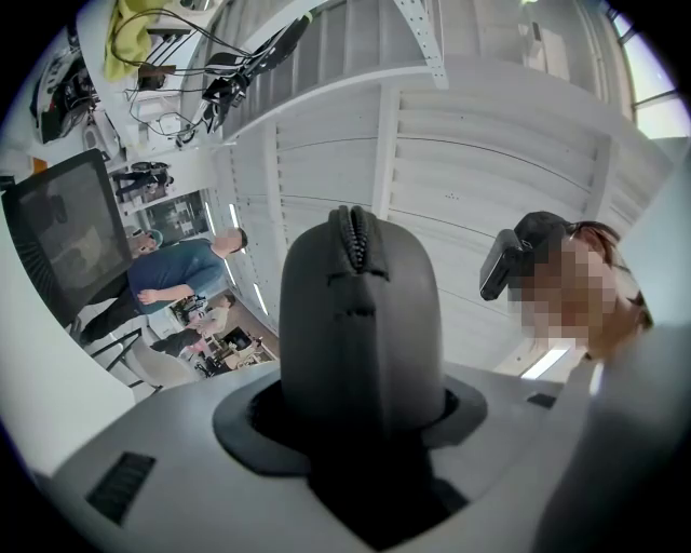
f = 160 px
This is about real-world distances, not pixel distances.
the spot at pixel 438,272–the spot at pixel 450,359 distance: 1.20 m
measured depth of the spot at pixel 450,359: 1.74 m
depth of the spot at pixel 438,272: 1.46 m
